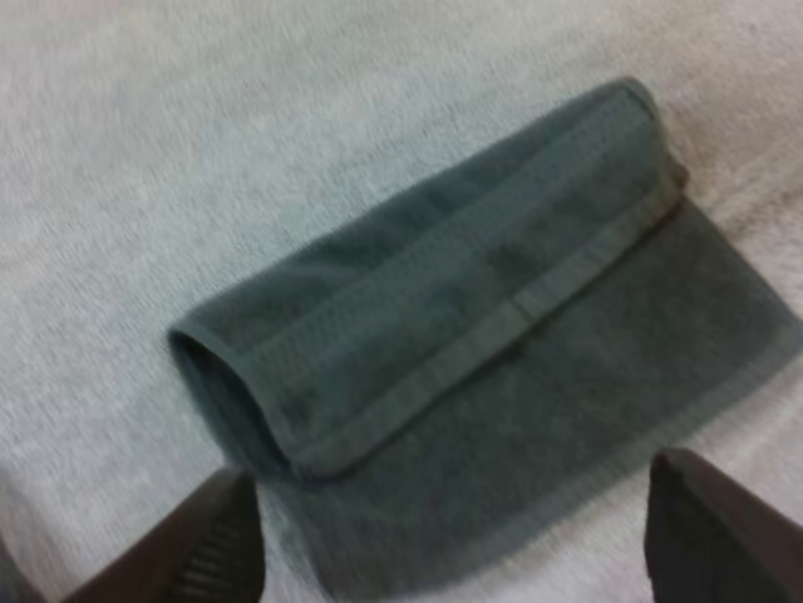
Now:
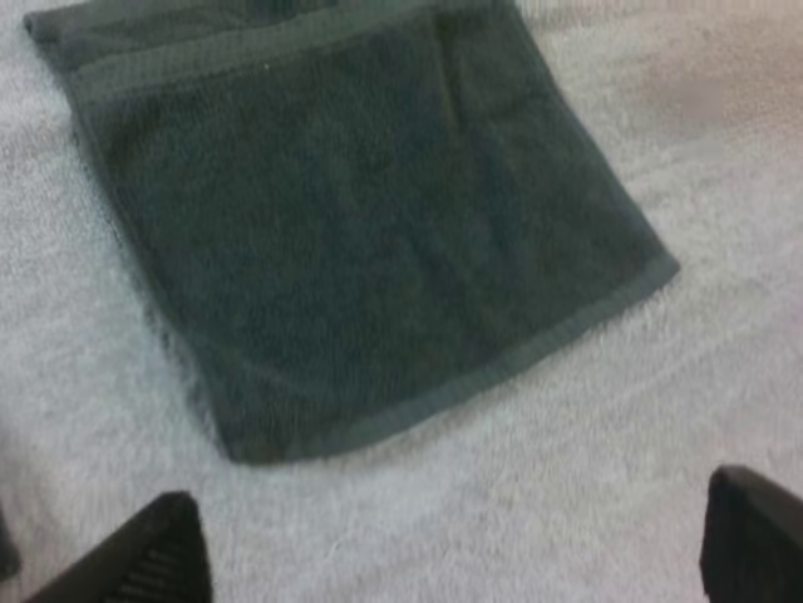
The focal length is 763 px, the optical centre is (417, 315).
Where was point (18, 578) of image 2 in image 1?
out of view
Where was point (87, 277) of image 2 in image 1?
[163, 432]
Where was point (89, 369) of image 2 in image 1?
hidden
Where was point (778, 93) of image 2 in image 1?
out of view
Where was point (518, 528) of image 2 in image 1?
out of view
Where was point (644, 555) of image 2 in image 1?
out of view
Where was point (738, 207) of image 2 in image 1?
out of view
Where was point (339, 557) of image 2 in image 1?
out of view
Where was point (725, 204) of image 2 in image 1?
out of view
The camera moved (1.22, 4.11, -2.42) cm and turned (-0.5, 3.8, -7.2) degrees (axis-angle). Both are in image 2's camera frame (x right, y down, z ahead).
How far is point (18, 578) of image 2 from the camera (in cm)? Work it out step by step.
Match in image 1: out of view, so can't triangulate
Depth by eye: about 25.5 cm
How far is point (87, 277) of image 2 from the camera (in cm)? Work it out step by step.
Match in image 1: (163, 432)
Lens distortion: small
Without the rotation = (163, 432) rotated by (0.5, -3.8, 7.2) degrees = (93, 391)
Parallax in y = 391 - 277 = 114 px
Pixels from centre = 391 - 315 = 76 px
Depth = (focal length * move down - pixels from centre * move ahead) / parallax = (763 * 4.11 - 76 * (-2.42)) / 114 = (3135.93 - (-183.92)) / 114 = 3319.85 / 114 = 29.1 cm
